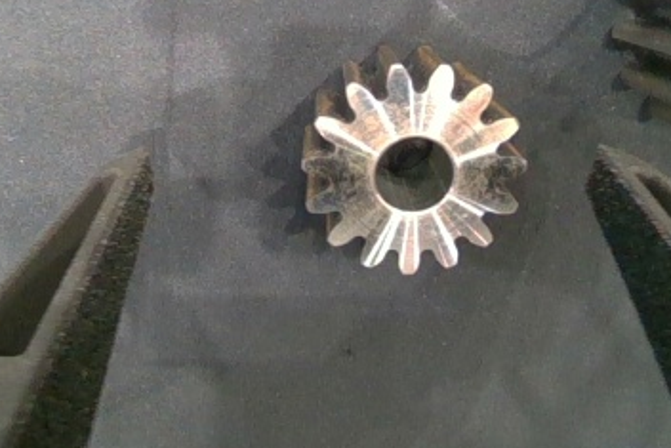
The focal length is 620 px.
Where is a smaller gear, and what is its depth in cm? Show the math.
Position in the image: (412, 162)
Edge pixels: (317, 106), (491, 213)
Size in pixels = √((491 − 317)² + (213 − 106)²) = 204 px
Actual size ≈ 3.8 cm
Distance = focal length × actual size / size in pixels = 620 × 3.8 / 204 = 11.5 cm
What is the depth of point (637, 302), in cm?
10.7
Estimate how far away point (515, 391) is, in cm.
16.3
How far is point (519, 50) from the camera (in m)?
0.13
